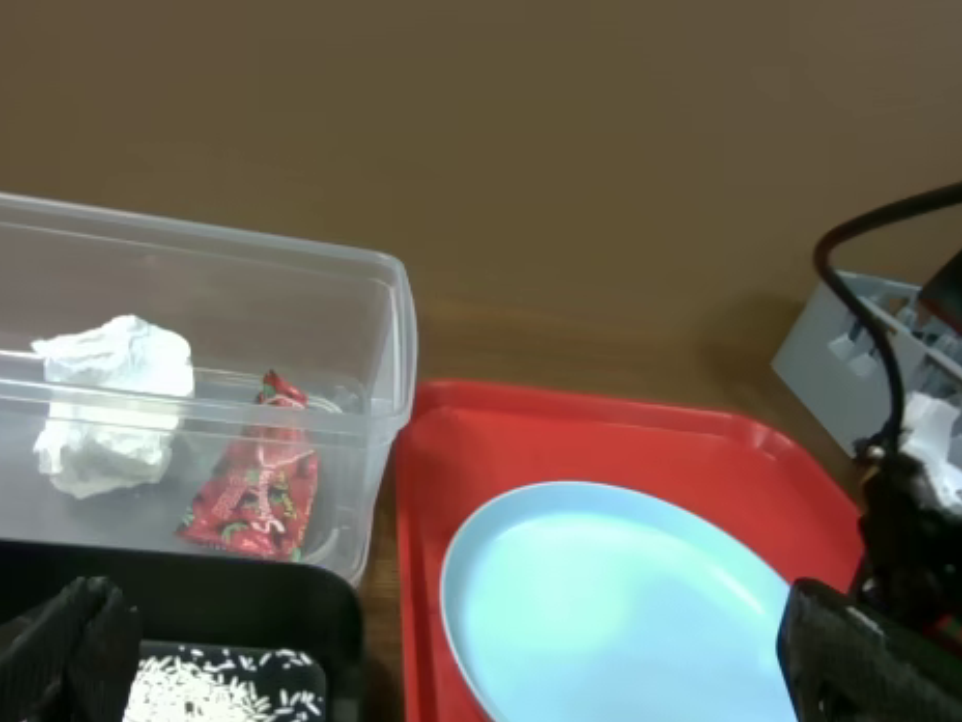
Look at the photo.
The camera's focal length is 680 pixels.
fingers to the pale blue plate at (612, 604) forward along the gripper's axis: 7.1 inches.
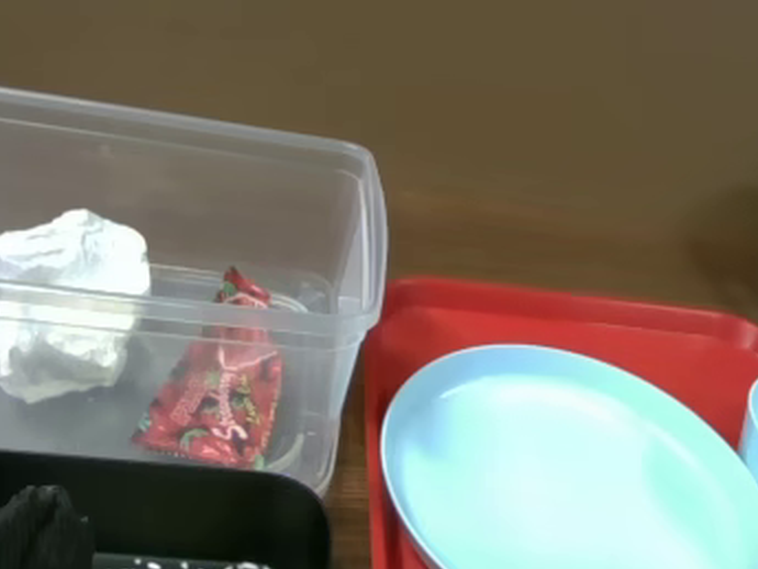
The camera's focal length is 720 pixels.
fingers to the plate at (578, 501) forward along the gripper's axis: 7.4 inches.
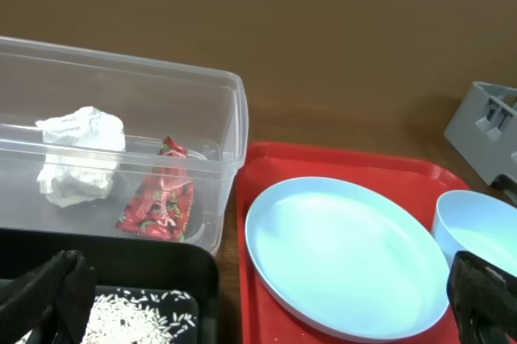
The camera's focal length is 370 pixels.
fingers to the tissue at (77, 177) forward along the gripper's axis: 7.9 inches.
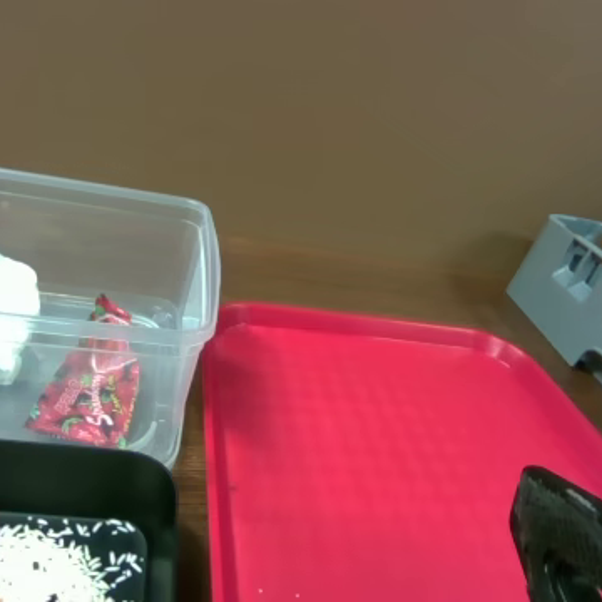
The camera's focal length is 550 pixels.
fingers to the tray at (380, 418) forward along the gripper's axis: 9.6 inches.
